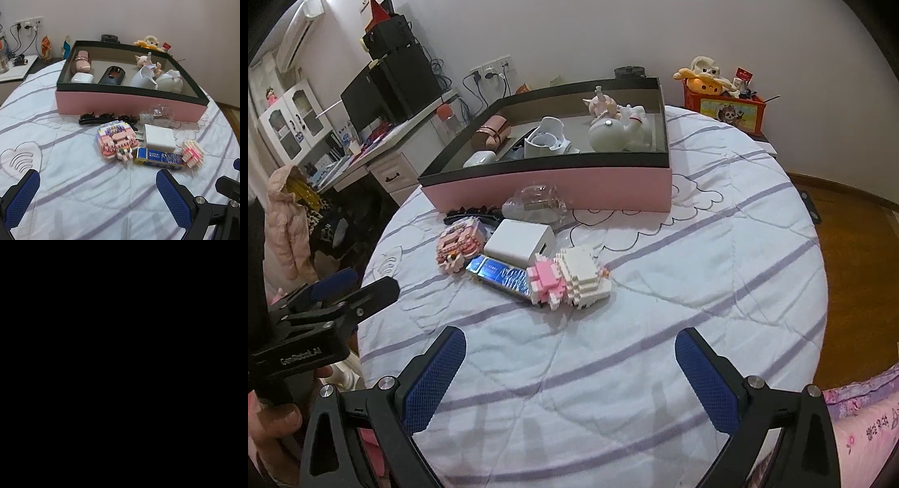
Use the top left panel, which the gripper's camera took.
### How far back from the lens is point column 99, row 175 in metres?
0.160

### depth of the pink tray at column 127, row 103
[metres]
0.219

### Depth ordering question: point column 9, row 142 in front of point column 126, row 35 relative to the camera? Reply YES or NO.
YES

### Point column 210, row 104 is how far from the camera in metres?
0.349

